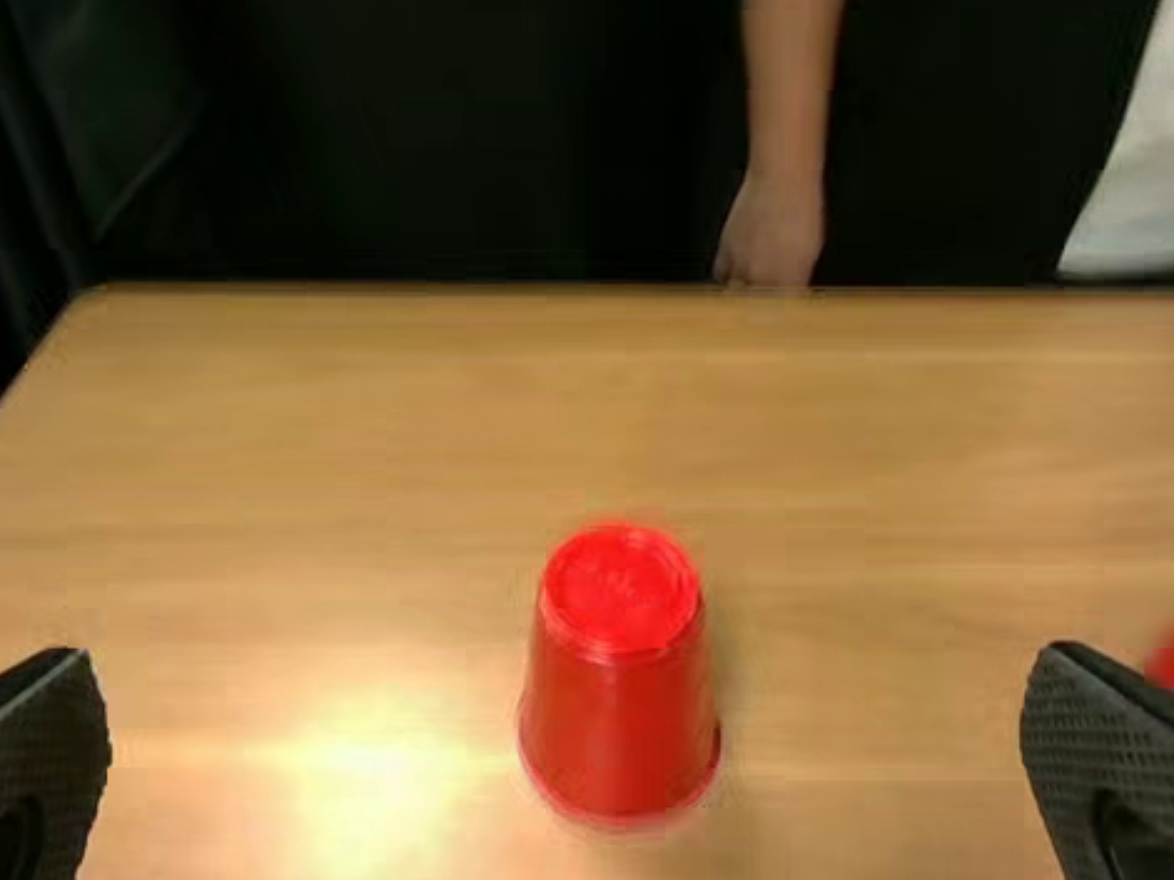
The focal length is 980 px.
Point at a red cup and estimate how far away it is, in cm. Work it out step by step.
Pixel: (621, 741)
Opposite edges: (527, 676), (709, 676)
Span in the image = 709 - 527 = 182 px
Physical span: about 7.2 cm
Depth = focal length * physical span / span in the image = 980 * 7.2 / 182 = 38.8 cm
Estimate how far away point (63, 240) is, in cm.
73.7
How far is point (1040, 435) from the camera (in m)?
0.58
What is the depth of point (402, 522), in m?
0.54
